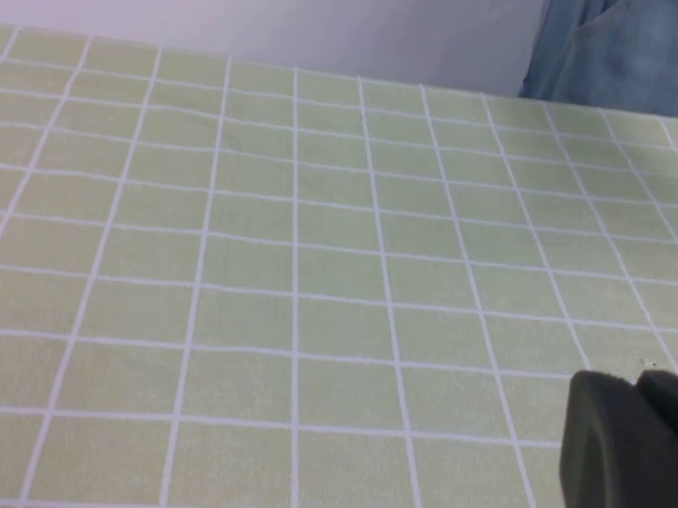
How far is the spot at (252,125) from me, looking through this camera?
48.2 centimeters.
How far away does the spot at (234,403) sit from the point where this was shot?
31.1 centimeters.
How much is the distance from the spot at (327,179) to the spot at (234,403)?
18.1 centimeters.
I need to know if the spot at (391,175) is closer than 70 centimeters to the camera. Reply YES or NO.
YES.
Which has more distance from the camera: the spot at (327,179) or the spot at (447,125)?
The spot at (447,125).
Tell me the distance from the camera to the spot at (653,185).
51.1 centimeters.
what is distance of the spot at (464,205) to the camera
45.4 centimeters.
